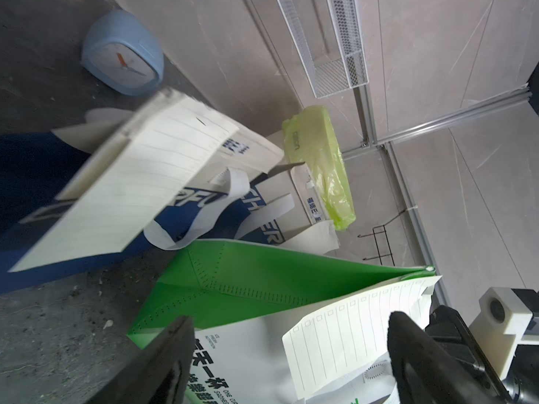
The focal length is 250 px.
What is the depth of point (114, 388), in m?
0.062
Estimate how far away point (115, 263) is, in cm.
34.0
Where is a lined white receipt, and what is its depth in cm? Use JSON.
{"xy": [336, 341], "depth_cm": 20.0}
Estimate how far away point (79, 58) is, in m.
0.363
